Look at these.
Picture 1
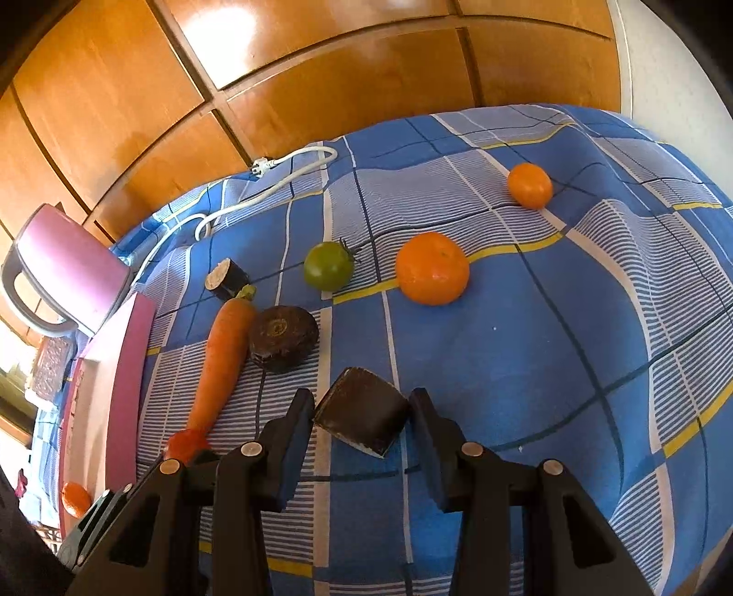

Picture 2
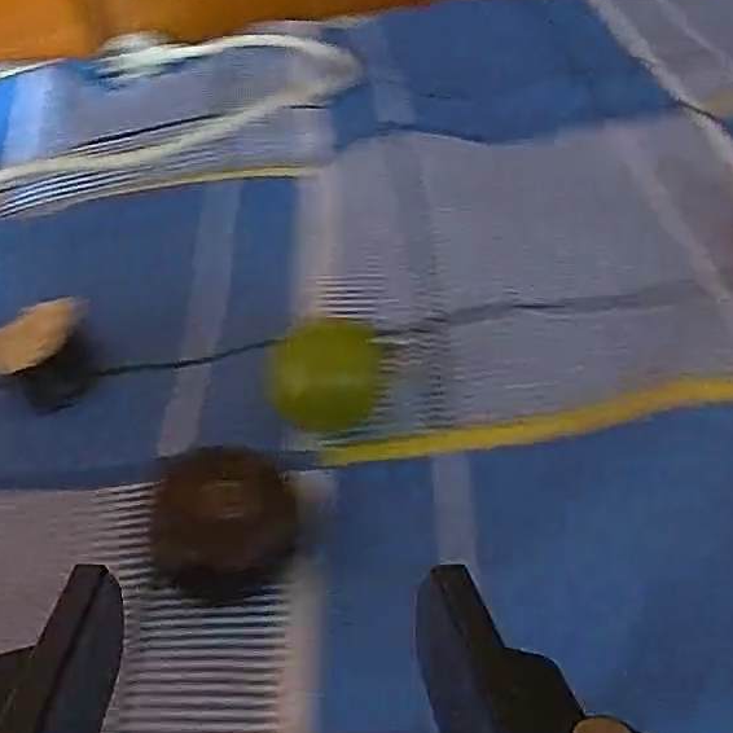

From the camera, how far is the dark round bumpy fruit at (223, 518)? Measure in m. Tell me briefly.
0.187 metres, roughly.
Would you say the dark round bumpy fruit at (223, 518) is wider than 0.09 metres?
nope
